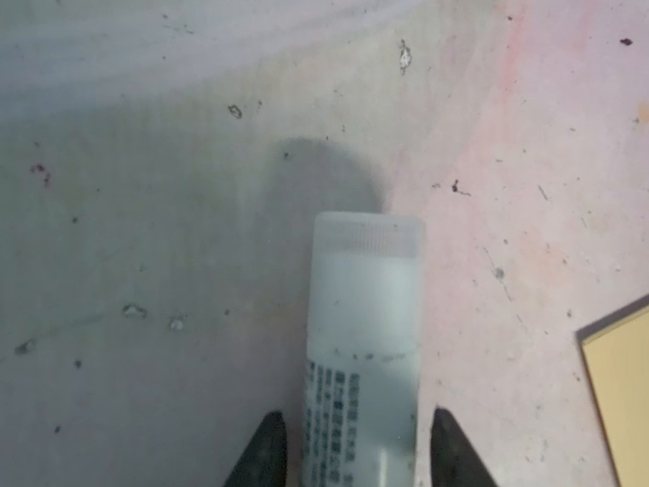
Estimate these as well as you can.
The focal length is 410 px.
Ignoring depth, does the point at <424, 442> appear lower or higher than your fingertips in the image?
lower
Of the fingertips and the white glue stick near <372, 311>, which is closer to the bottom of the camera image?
the fingertips
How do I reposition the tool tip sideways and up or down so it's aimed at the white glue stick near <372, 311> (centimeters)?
0.4 centimetres to the right / 3.1 centimetres up
